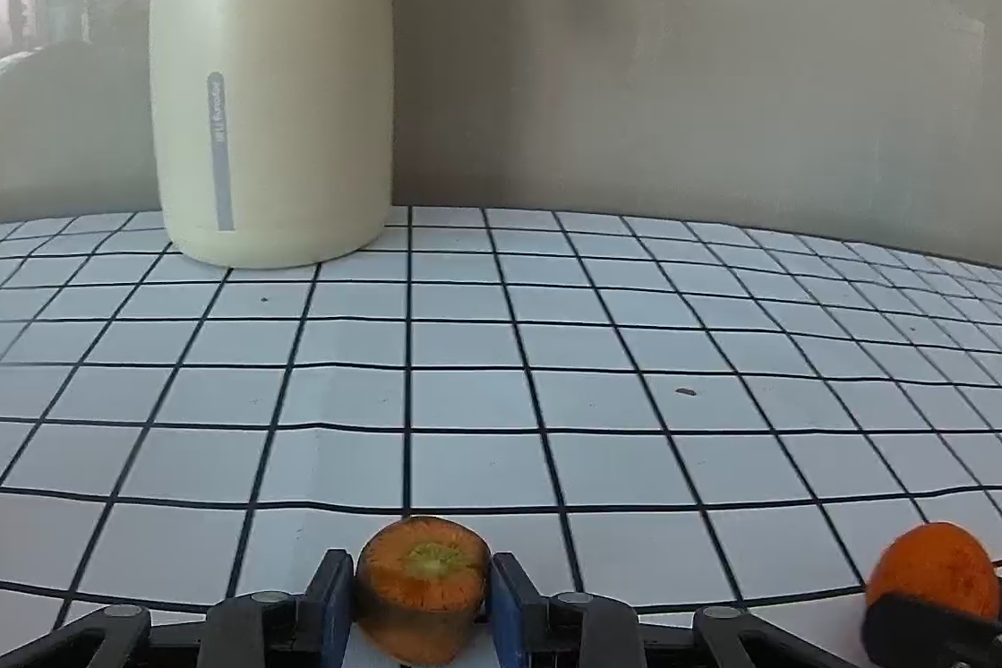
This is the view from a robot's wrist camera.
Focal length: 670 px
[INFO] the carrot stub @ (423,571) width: 2.7 cm
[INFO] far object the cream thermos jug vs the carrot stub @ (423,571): The cream thermos jug
